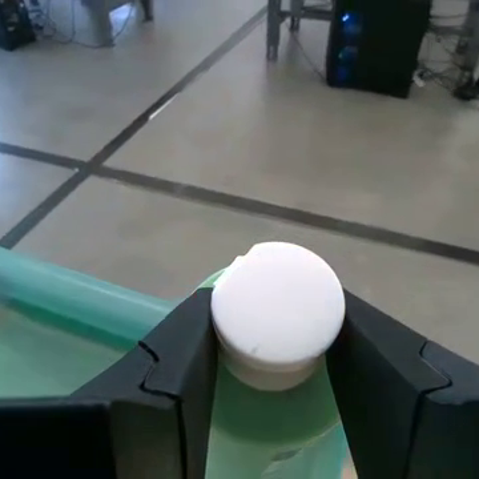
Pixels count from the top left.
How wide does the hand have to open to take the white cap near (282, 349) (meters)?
0.027 m.
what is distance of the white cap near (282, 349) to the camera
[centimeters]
8.1 cm.
